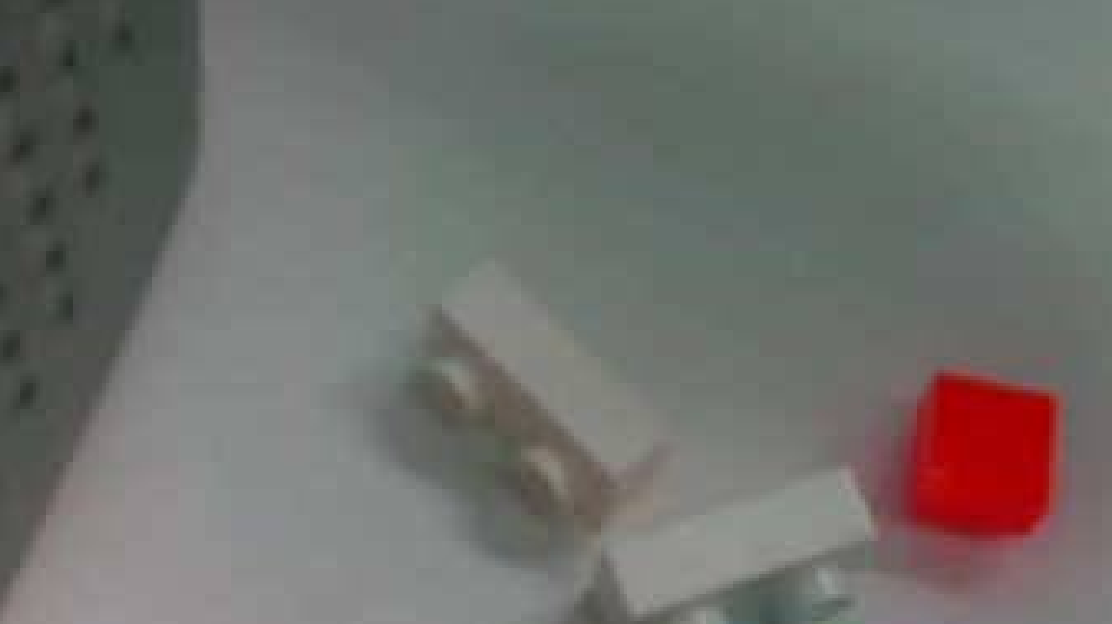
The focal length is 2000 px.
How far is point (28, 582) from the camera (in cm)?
23.1
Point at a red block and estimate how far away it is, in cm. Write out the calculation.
Location: (988, 437)
Endpoints: (973, 534), (998, 384)
Span in the image = √((998 − 973)² + (534 − 384)²) = 152 px
Real span ≈ 1.9 cm
Distance from the camera = focal length × real span ÷ span in the image = 2000 × 1.9 ÷ 152 = 25.0 cm
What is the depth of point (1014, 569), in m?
0.250
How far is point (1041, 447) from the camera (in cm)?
24.6
